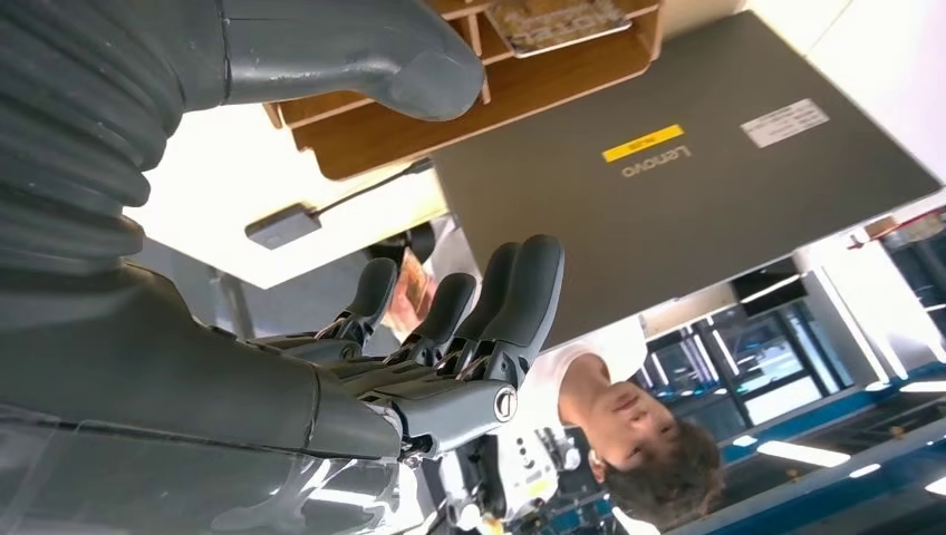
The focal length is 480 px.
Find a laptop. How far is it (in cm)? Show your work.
Pixel: (692, 190)
Edges: (473, 253), (846, 98)
Size in pixels = √((846 − 473)² + (253 − 98)²) = 404 px
Actual size ≈ 35.1 cm
Depth = focal length × actual size / size in pixels = 480 × 35.1 / 404 = 41.7 cm
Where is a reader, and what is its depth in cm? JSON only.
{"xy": [281, 226], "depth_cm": 55.3}
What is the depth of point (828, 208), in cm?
37.1
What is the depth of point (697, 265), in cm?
36.6
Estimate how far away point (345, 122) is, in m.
0.260
